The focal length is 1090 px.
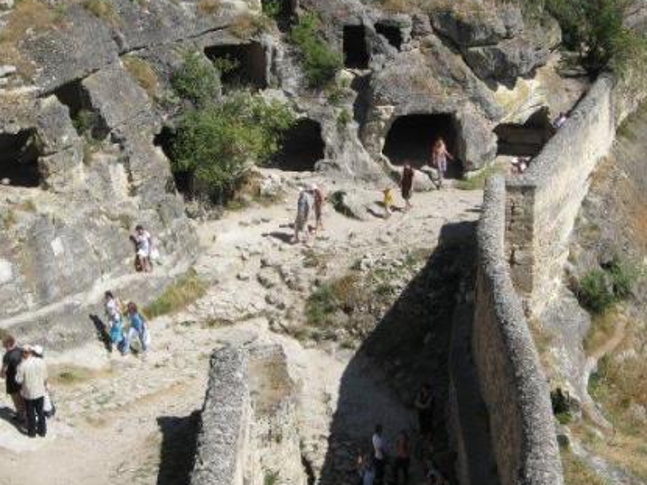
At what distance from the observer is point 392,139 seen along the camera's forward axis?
25863 mm

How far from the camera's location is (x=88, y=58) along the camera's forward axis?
19.5m

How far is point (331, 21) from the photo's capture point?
24.2 metres

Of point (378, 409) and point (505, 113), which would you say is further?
point (505, 113)

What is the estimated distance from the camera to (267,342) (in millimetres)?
18063

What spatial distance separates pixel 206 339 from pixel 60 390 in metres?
2.91

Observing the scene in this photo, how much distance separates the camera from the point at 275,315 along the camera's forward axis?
18926 mm

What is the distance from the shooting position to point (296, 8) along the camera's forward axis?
24.3 meters

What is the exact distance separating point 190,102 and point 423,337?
6.76 meters

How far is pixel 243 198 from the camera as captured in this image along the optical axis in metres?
21.9

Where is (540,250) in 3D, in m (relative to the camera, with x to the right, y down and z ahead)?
(4.06, 0.14, 20.42)

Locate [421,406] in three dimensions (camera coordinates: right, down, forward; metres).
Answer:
(1.51, 2.51, 16.83)

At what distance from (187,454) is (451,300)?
658 centimetres

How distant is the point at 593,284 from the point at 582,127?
137 inches

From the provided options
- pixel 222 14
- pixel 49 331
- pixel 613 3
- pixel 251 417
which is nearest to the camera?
pixel 251 417

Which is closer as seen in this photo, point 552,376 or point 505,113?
point 552,376

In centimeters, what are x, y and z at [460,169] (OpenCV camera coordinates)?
(305, -163, 2413)

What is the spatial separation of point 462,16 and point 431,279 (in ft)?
25.5

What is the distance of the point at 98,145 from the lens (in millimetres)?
19550

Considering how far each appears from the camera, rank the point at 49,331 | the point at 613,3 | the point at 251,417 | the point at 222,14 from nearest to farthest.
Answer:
the point at 251,417, the point at 49,331, the point at 222,14, the point at 613,3

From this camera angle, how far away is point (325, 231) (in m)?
20.7

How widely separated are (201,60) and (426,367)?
793 centimetres
